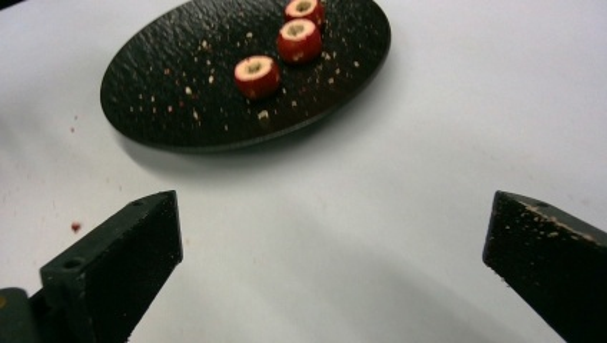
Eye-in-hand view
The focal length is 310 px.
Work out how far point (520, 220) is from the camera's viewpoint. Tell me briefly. Estimated at 74 millimeters.
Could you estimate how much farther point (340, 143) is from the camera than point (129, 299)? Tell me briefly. That's about 117 millimeters.
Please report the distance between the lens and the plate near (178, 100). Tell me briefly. The depth is 211 millimeters.
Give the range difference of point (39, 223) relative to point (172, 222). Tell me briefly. Roughly 95 millimeters farther from the camera.
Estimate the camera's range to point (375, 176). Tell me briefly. Looks like 165 millimeters.
